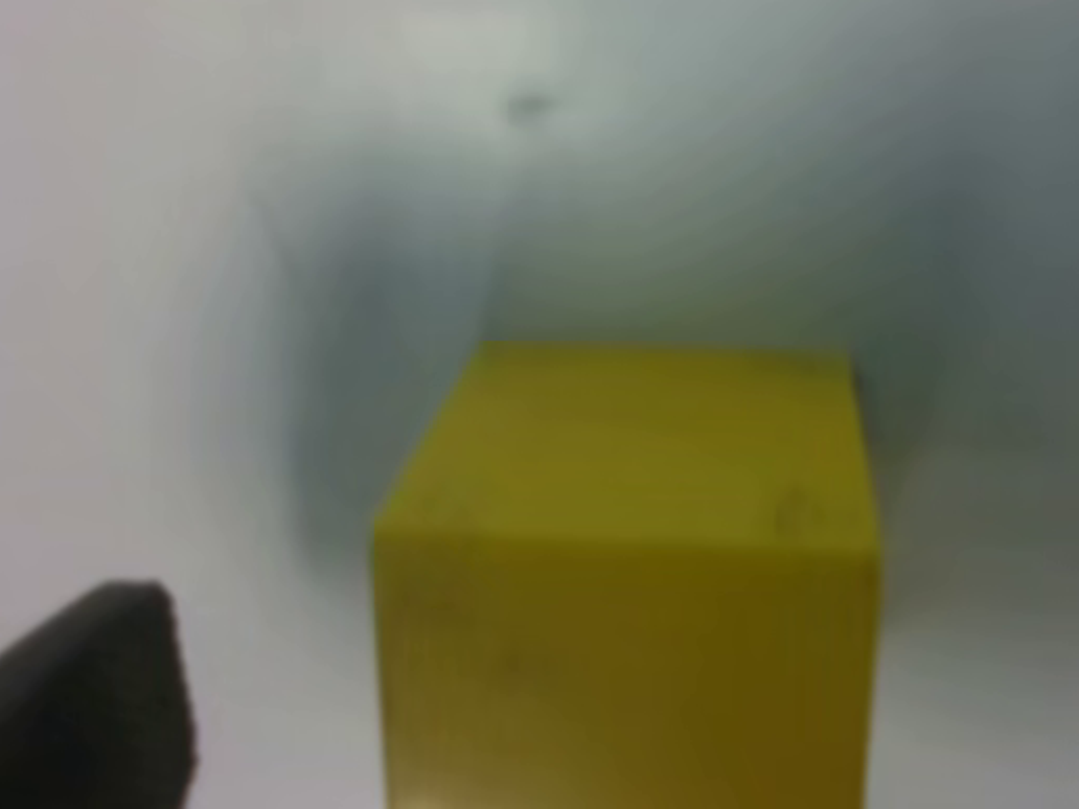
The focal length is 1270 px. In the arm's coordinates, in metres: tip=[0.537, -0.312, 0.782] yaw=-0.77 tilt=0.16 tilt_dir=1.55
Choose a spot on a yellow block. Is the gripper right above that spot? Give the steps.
Yellow block: at (626, 548)
Spot straight below the gripper: (672, 626)
Error right in the image ≈ -0.004 m
Error up in the image ≈ 0.016 m
Image right, in the arm's axes = (cos(yaw), sin(yaw)) = (cos(-0.77), sin(-0.77)) = (0.718, -0.696)
Image up, in the arm's axes = (-sin(yaw), cos(yaw)) = (0.696, 0.718)
Move = error right × image right + error up × image up = -0.004 × (0.718, -0.696) + 0.016 × (0.696, 0.718) = (0.008, 0.014) m
Target = tip + move = (0.537, -0.312) + (0.008, 0.014) = (0.545, -0.298) m
Distance to move = √(0.008² + 0.014²) = 0.016 m
Lined up (within 0.02 m)? 0.016 < 0.02, so yes
